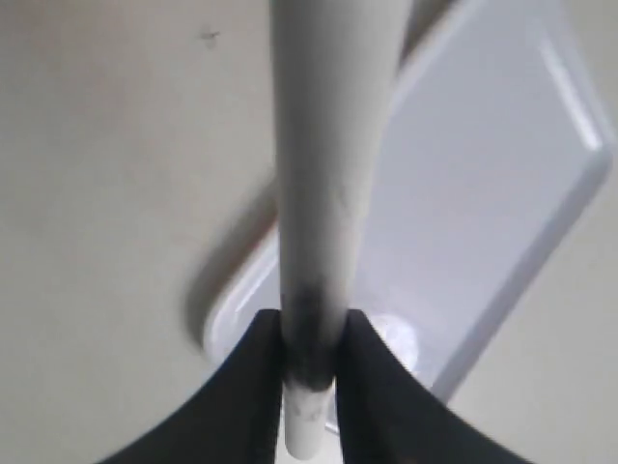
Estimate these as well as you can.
Comparing how far pixel (223, 206) and pixel (455, 402) are from the camera, the farther is pixel (455, 402).
Between pixel (234, 356) and pixel (528, 192), the object deeper in the scene is pixel (528, 192).
The depth at pixel (474, 161) is 11.2 inches.
The z-distance from the camera to pixel (568, 168) is 12.7 inches.
Pixel (414, 278) has a depth from the camera of 11.5 inches.
